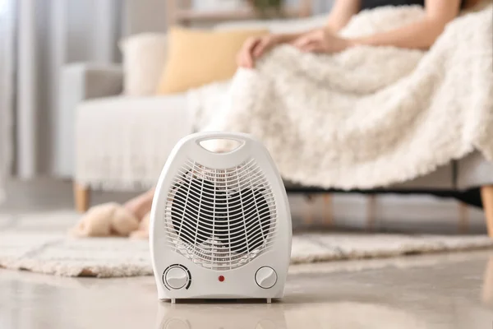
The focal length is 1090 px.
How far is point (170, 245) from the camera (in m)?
1.94
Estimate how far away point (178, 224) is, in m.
1.95
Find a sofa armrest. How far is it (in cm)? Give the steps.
Location: (71, 98)
Endpoints: (52, 173), (97, 64)
Span in pixels = sqrt((97 - 52)^2 + (173 - 64)^2) = 118 px
Actual span ≈ 41.8 cm
Distance = focal length * actual span / span in pixels = 1090 * 41.8 / 118 = 386.1 cm
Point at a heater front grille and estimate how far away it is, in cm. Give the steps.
Location: (220, 215)
Endpoints: (165, 217), (276, 211)
Span in pixels = sqrt((276 - 165)^2 + (217 - 211)^2) = 111 px
Actual span ≈ 19.8 cm
Distance = focal length * actual span / span in pixels = 1090 * 19.8 / 111 = 194.4 cm
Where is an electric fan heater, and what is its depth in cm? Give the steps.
Location: (220, 221)
Endpoints: (220, 132), (220, 297)
Span in pixels = 297 - 132 = 165 px
Actual span ≈ 29.2 cm
Distance = focal length * actual span / span in pixels = 1090 * 29.2 / 165 = 192.9 cm
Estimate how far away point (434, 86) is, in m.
2.73
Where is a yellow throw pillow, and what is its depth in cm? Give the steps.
Location: (200, 57)
Endpoints: (160, 78), (267, 30)
Span in pixels = sqrt((267 - 160)^2 + (78 - 30)^2) = 117 px
Actual span ≈ 39.7 cm
Distance = focal length * actual span / span in pixels = 1090 * 39.7 / 117 = 369.9 cm
